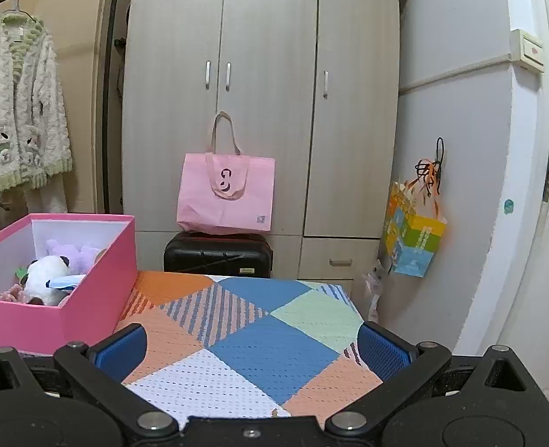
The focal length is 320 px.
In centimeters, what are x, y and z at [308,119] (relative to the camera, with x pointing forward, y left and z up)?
(117.6, -12.9, 38.7)

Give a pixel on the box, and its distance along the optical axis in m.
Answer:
(89, 290), 0.292 m

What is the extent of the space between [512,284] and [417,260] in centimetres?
30.7

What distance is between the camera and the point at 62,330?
224 millimetres

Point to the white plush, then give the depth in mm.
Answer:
[47,274], 358 mm

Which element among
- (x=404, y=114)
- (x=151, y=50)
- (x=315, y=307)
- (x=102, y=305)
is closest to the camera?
(x=102, y=305)

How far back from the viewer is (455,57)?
2.653 ft

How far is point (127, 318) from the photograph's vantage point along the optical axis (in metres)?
0.403

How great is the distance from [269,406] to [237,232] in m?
0.831

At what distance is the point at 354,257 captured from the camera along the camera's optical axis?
1.370 meters

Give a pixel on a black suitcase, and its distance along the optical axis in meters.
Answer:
(219, 255), 1.038 meters

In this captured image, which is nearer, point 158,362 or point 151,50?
point 158,362

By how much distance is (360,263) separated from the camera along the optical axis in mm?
1382

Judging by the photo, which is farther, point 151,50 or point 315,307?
point 151,50

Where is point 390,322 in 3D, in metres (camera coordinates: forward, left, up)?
(1.223, -0.472, -0.389)

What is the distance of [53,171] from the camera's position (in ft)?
3.373

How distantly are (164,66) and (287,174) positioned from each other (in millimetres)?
611

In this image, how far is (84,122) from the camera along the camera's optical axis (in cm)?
115.2

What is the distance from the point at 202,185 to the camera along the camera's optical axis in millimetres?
1090

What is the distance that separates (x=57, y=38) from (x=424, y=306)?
177.0 centimetres
